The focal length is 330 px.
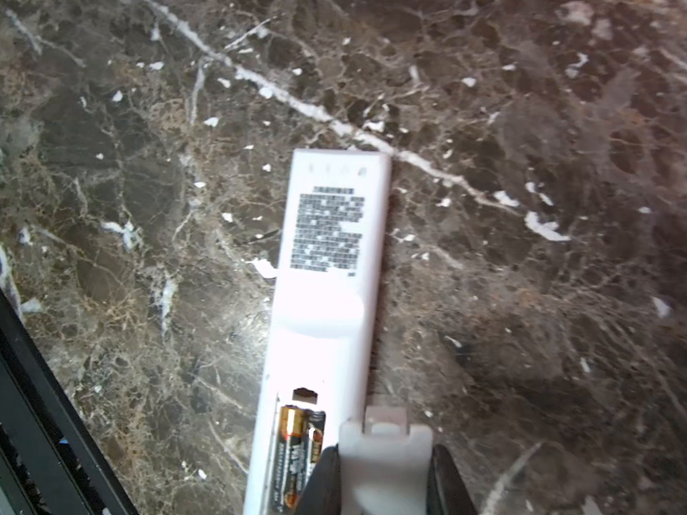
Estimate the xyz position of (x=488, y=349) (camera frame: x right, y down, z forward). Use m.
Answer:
(0.069, 0.041, 0.144)

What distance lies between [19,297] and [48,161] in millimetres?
82

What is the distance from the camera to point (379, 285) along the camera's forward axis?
0.537ft

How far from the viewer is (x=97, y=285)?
0.21 m

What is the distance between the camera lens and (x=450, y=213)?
0.16 meters

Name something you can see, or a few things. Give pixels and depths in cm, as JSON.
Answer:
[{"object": "small flat white cover", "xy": [385, 480], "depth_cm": 8.0}]

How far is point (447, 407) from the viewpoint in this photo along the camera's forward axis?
14.6 cm

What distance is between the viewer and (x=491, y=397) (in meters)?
0.14

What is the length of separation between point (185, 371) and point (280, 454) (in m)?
0.07

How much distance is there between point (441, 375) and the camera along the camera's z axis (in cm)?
14.8

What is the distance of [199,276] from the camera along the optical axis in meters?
0.19

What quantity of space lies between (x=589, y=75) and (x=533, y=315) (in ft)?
0.37

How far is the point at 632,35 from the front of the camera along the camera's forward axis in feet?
0.48

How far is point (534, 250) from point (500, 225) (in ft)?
0.06

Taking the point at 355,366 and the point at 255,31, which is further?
the point at 255,31

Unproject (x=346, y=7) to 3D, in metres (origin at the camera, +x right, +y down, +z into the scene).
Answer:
(0.003, -0.130, 0.191)

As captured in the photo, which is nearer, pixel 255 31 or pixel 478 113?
pixel 478 113

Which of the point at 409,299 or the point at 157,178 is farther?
the point at 157,178
